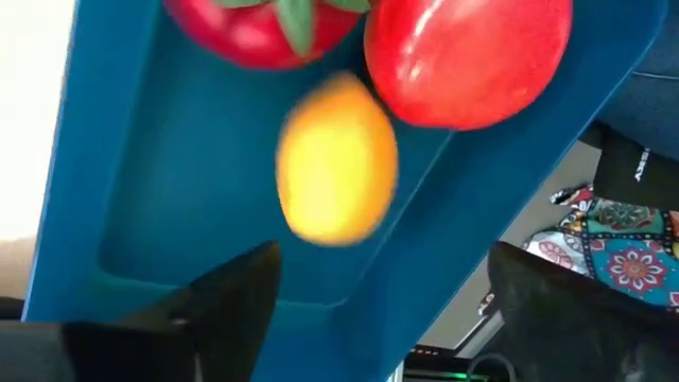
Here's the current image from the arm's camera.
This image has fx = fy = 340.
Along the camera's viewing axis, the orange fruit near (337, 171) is 157 millimetres out.
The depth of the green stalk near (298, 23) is 111 millimetres.
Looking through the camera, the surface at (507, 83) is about 137 millimetres away.
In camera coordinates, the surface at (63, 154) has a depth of 117 millimetres.
